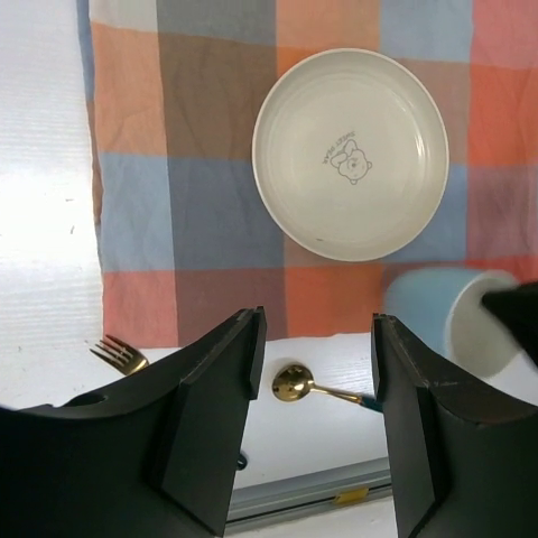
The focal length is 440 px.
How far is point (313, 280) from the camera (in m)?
0.443
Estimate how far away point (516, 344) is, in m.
0.345
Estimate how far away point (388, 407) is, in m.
0.120
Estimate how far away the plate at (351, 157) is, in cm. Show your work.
Real size ≈ 19.7 cm
Opposite edges: (350, 49), (350, 260)
Size in the image = 260 − 49 = 211 px
Depth = focal length × real size / size in the image = 440 × 19.7 / 211 = 41.1 cm
